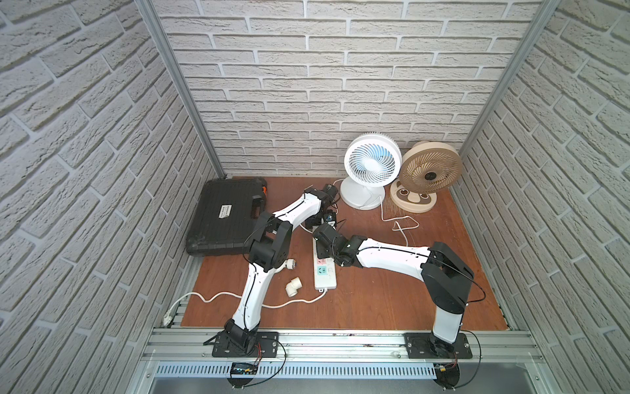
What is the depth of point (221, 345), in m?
0.75
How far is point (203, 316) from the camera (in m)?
0.81
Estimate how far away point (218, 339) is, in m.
0.76
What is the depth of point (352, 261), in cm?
63.7
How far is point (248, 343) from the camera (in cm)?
65.6
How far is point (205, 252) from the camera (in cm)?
91.2
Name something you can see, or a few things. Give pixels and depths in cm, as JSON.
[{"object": "white pipe elbow fitting", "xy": [292, 288], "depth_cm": 84.5}, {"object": "aluminium front rail frame", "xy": [326, 358], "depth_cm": 73.9}, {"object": "white desk fan", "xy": [372, 160], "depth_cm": 90.8}, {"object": "beige bear desk fan", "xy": [427, 169], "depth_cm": 92.3}, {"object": "black plastic tool case", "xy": [228, 213], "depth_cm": 98.5}]
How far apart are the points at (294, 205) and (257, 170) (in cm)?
64.4
